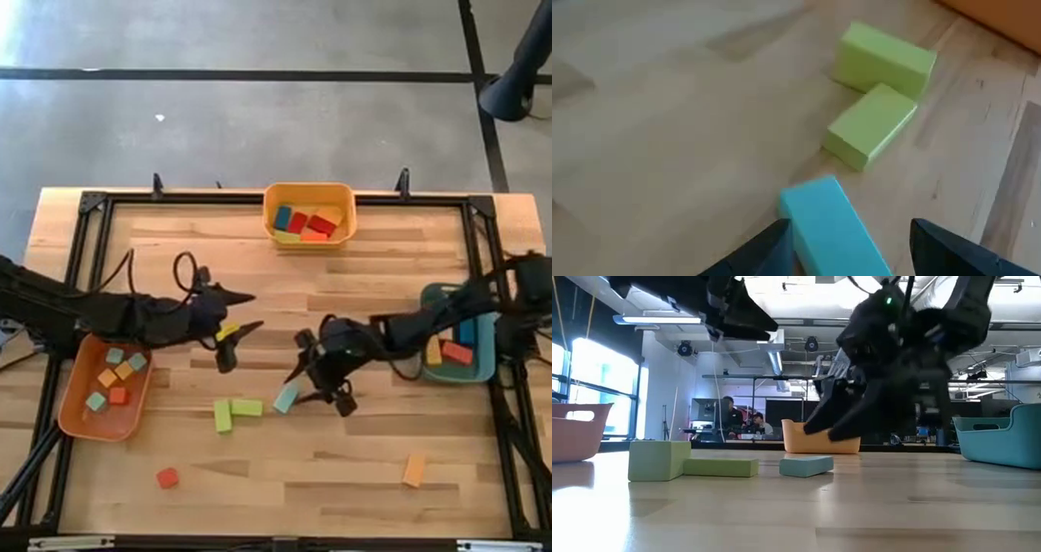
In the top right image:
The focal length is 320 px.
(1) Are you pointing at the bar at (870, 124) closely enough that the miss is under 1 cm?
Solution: nope
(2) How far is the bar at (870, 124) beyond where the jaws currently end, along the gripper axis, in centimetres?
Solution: around 8.2 cm
